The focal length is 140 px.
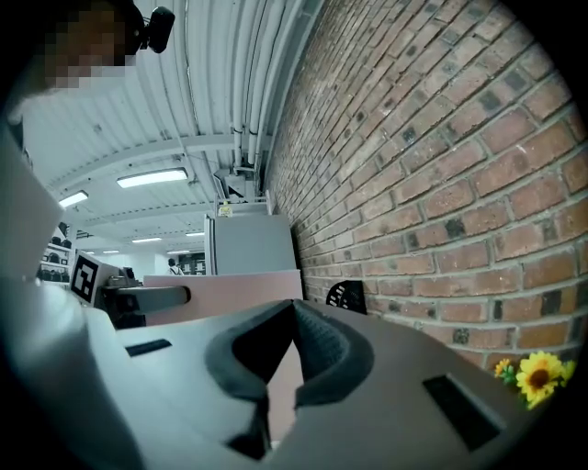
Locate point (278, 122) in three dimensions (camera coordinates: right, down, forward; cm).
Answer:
(-14.6, -113.0, 118.5)

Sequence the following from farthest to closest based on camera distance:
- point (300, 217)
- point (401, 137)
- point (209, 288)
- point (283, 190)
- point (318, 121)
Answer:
point (283, 190) > point (300, 217) > point (318, 121) > point (401, 137) > point (209, 288)

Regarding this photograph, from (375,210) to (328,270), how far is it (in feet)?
1.23

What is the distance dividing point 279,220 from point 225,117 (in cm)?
152.9

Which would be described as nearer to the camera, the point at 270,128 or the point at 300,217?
the point at 300,217

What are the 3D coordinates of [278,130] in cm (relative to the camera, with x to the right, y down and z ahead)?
(-14.6, -104.9, 122.0)

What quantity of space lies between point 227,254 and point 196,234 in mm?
3551

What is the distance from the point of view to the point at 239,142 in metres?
1.29

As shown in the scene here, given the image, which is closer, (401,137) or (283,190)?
(401,137)

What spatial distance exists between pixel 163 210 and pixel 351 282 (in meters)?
4.05

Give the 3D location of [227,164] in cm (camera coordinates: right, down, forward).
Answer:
(-108.5, -114.1, 203.1)

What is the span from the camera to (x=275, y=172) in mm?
1466

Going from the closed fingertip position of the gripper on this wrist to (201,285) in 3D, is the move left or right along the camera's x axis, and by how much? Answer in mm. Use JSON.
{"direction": "left", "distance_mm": 113}

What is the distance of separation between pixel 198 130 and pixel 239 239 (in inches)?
66.50

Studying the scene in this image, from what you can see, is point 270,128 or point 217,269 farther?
point 270,128

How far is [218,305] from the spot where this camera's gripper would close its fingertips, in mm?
110

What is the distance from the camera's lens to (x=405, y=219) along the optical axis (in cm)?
28.7

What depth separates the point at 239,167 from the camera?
5.683 ft

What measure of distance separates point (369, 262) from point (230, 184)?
2.21m

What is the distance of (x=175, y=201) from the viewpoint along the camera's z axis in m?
2.59

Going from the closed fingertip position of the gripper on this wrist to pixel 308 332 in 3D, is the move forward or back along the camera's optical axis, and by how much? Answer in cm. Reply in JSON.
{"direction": "back", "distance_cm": 2.6}

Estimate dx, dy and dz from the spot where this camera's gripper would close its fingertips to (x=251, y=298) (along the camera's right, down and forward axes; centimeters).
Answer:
(-4.8, 3.3, 6.3)

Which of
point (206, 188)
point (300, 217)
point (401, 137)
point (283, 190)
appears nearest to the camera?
point (401, 137)

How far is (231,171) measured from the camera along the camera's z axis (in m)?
2.00

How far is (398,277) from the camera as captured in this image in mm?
313

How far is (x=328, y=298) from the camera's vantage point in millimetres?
472

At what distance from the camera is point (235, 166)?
173.2 cm
